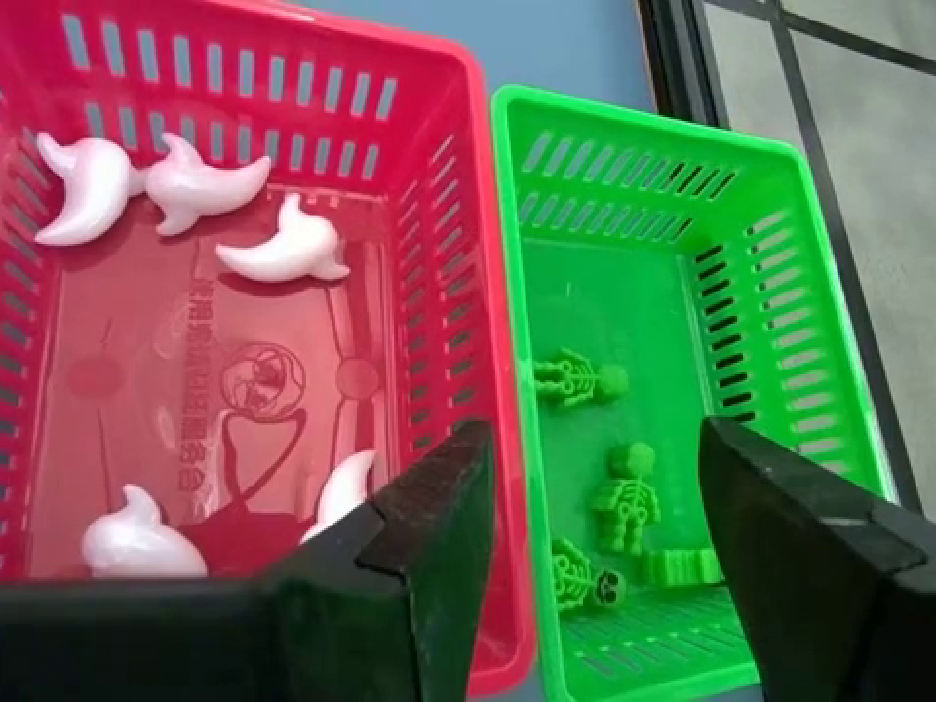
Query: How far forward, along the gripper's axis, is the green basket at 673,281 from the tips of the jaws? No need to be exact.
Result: About 13 centimeters, forward only.
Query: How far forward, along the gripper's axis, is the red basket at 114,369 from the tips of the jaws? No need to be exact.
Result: About 5 centimeters, forward only.
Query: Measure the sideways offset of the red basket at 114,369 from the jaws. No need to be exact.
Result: 11 centimeters to the left, roughly.
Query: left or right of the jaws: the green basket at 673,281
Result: Right for the green basket at 673,281.
